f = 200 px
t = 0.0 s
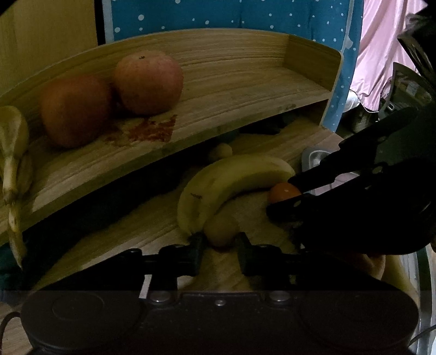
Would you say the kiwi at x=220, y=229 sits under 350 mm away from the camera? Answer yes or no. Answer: Yes
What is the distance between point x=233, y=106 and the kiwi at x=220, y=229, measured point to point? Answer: That's roughly 121 mm.
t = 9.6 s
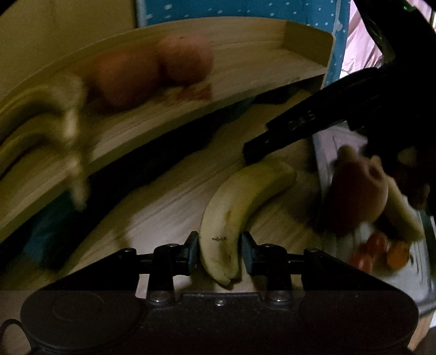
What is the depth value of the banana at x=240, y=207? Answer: Around 155 mm.
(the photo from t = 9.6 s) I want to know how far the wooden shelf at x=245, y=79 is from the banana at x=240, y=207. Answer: Estimated: 160 mm.
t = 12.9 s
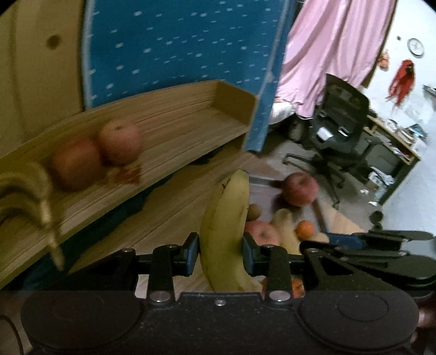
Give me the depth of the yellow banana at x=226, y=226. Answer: Close to 140 mm.
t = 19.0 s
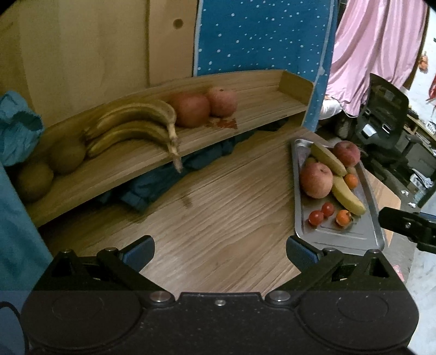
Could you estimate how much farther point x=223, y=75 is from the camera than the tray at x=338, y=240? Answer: Approximately 87 mm.
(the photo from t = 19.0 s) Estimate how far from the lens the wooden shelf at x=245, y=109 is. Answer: About 419 mm from the camera.
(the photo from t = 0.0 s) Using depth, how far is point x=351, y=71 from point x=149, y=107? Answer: I'd say 447 mm.
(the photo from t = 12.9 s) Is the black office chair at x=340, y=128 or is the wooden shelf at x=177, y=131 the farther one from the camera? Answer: The black office chair is farther.
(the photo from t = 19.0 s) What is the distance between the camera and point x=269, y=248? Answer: Approximately 280 mm.
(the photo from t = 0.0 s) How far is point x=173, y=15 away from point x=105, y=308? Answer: Somewhere around 271 mm.
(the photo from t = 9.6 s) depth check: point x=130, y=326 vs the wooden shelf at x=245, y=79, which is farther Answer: The more distant is the wooden shelf at x=245, y=79.
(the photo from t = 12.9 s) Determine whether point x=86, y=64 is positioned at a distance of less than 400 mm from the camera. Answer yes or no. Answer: Yes
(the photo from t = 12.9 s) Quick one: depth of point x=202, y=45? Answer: The depth is 326 mm.
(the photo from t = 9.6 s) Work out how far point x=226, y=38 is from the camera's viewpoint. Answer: It's 246 mm away.
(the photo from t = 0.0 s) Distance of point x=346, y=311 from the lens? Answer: Close to 45 mm.
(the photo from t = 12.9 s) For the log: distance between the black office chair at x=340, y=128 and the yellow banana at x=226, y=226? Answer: About 1419 mm.
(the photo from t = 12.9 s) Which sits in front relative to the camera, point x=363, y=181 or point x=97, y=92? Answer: I'd say point x=97, y=92.
